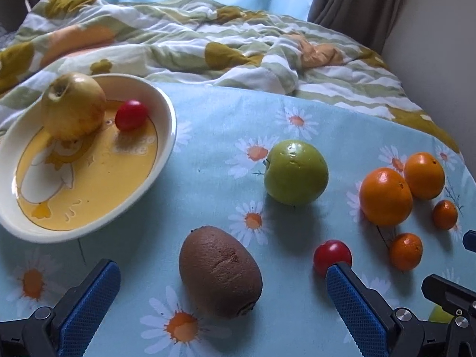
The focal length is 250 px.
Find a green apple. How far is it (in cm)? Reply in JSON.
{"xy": [295, 177], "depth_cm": 17.5}
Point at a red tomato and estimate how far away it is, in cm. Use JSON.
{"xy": [333, 250], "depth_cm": 16.6}
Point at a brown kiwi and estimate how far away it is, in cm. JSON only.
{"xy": [220, 275], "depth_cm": 14.0}
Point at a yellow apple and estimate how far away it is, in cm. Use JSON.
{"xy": [72, 102], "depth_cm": 18.0}
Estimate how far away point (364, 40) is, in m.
1.05
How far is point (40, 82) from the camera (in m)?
0.50
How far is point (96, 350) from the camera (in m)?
0.13
